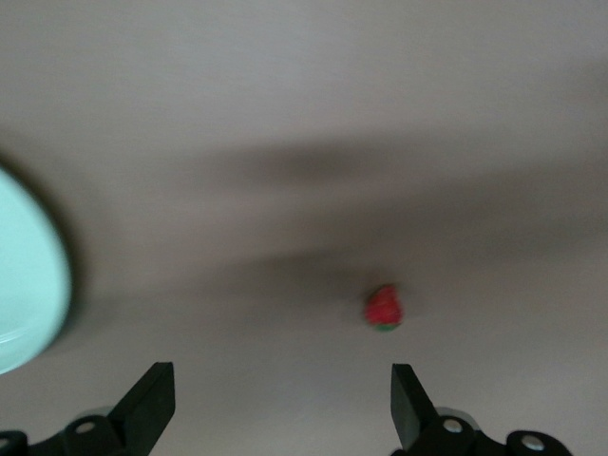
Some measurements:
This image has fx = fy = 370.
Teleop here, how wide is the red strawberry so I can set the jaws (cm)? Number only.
3.1
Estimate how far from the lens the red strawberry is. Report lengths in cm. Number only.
30.2
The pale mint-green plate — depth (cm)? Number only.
27.8
